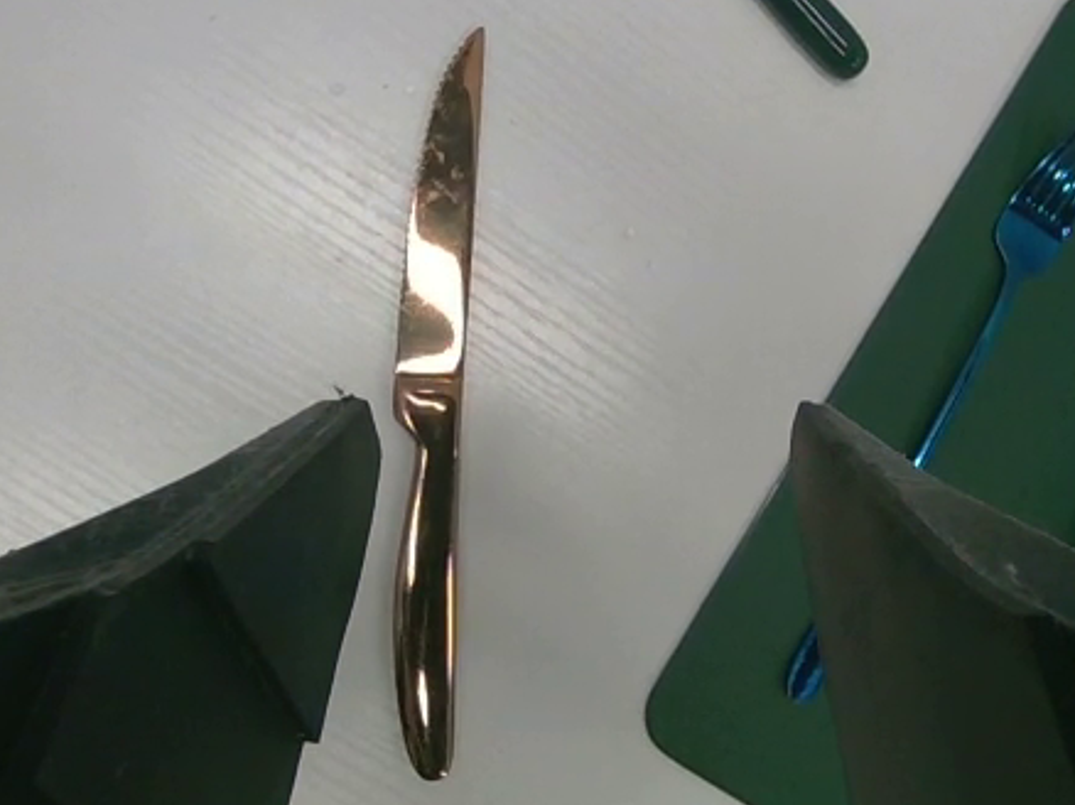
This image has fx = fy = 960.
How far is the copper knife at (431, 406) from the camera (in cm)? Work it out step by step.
Physical size ≈ 19.9 cm
Endpoints: (415, 768), (446, 77)
Size in pixels = √((446 - 415)² + (768 - 77)²) = 692 px
Depth = focal length × physical size / size in pixels = 960 × 19.9 / 692 = 27.6 cm
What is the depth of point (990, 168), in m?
0.324
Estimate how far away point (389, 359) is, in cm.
27.7
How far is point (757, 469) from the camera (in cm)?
30.0
